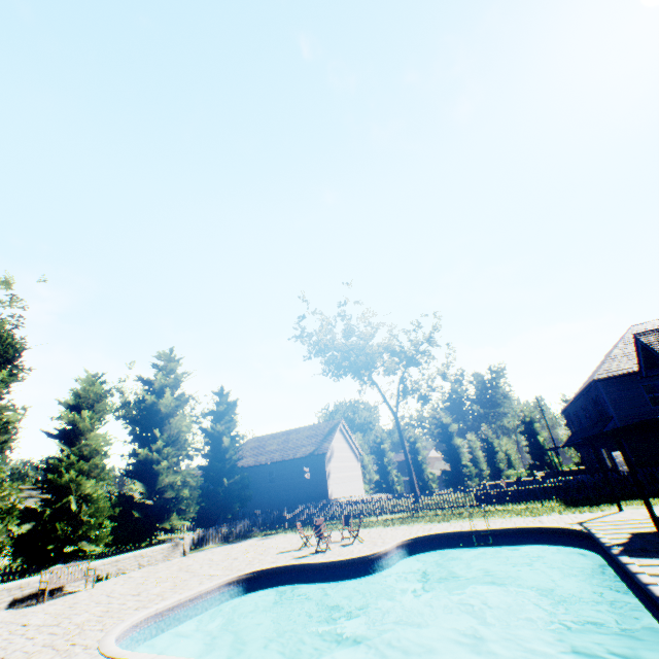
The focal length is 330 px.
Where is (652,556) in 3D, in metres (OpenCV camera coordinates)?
(8.35, 5.87, 8.52)

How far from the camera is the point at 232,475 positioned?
28438mm

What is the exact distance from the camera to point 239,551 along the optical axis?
58.6ft

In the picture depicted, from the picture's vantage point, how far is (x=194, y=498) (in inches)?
899

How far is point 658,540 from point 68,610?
18.8 m

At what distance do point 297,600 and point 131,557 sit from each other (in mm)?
9421

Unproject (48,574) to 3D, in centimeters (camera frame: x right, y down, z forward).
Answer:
(-1155, 1007, 1356)

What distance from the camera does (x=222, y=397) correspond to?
31000mm

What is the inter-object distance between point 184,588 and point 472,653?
31.8 feet

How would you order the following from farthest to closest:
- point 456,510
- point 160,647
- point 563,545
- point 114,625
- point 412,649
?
1. point 456,510
2. point 563,545
3. point 412,649
4. point 160,647
5. point 114,625

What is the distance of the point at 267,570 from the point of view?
42.9ft

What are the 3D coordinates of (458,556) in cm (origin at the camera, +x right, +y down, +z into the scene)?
(585, 1028, 1491)

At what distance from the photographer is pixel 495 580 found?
14062mm

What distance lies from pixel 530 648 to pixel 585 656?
1.40m

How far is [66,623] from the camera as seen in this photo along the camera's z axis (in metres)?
9.64

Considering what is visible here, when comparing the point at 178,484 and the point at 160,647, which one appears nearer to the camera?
the point at 160,647

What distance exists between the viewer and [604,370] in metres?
23.3

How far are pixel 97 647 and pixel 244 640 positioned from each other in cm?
621

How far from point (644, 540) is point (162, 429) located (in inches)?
989

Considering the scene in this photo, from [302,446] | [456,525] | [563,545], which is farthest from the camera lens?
[302,446]

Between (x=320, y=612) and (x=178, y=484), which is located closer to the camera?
(x=320, y=612)

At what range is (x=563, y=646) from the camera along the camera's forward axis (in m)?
9.84

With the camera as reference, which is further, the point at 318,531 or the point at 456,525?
the point at 456,525
